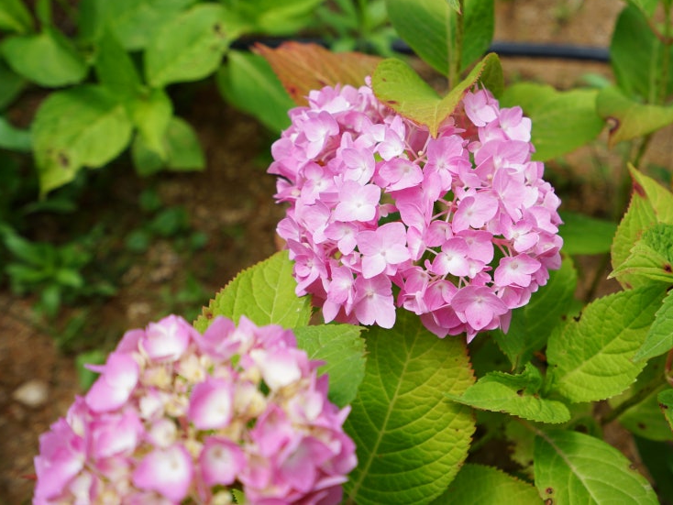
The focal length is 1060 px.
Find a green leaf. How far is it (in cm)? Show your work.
Position in the image: (423, 94)
Endpoints: (375, 94), (501, 81)
Size in pixels = sqrt((501 - 375)^2 + (94 - 81)^2) = 127 px
Real size ≈ 6.7 cm
Distance from the camera = focal length * real size / size in pixels = 1060 * 6.7 / 127 = 55.9 cm
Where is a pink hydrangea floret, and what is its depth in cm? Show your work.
Position in the image: (413, 212)
Endpoints: (270, 168), (559, 256)
Size in pixels = sqrt((559 - 270)^2 + (256 - 168)^2) = 302 px
Real size ≈ 15.1 cm
Distance from the camera = focal length * real size / size in pixels = 1060 * 15.1 / 302 = 53.0 cm
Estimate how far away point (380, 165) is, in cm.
52.6
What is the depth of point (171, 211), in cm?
90.8
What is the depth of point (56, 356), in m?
0.816
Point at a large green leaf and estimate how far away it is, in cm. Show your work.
Position in the image: (602, 345)
Endpoints: (560, 392), (655, 286)
Size in pixels = sqrt((655 - 560)^2 + (392 - 286)^2) = 142 px
Real size ≈ 7.6 cm
Distance from the camera = focal length * real size / size in pixels = 1060 * 7.6 / 142 = 56.7 cm
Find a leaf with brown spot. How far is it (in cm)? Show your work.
Position in the image: (315, 67)
Endpoints: (252, 50), (372, 71)
Size in pixels = sqrt((372 - 252)^2 + (71 - 50)^2) = 122 px
Real size ≈ 7.5 cm
Distance from the camera = focal length * real size / size in pixels = 1060 * 7.5 / 122 = 65.2 cm
